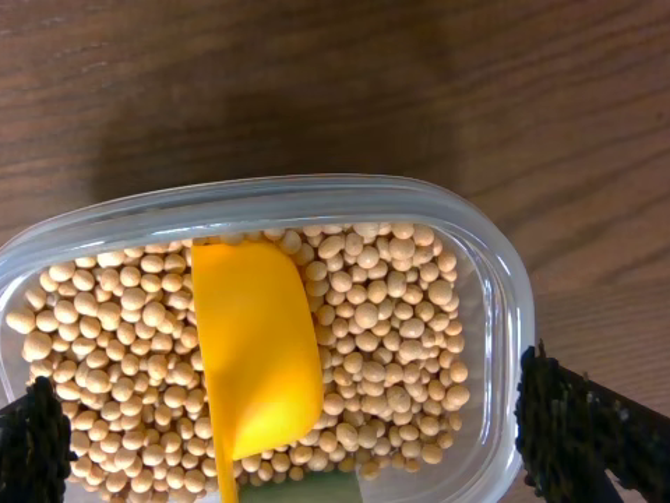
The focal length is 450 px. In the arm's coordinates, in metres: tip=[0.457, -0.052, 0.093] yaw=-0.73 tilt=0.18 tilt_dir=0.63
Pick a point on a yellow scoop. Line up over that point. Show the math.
Yellow scoop: at (254, 319)
Where the gripper would land: (272, 344)
Error right in the picture ≈ -0.005 m
Error up in the picture ≈ 0.007 m
Picture right, in the arm's axes = (cos(yaw), sin(yaw)) = (cos(-0.73), sin(-0.73)) = (0.745, -0.667)
Picture up, in the arm's axes = (-sin(yaw), cos(yaw)) = (0.667, 0.745)
Move = error right · picture right + error up · picture up = -0.005 · (0.745, -0.667) + 0.007 · (0.667, 0.745) = (0.001, 0.009) m
Target = tip + move = (0.457, -0.052) + (0.001, 0.009) = (0.458, -0.043) m
Distance to move = √(0.001² + 0.009²) = 0.009 m
Already lined up (within 0.02 m)? 0.009 < 0.02, so yes
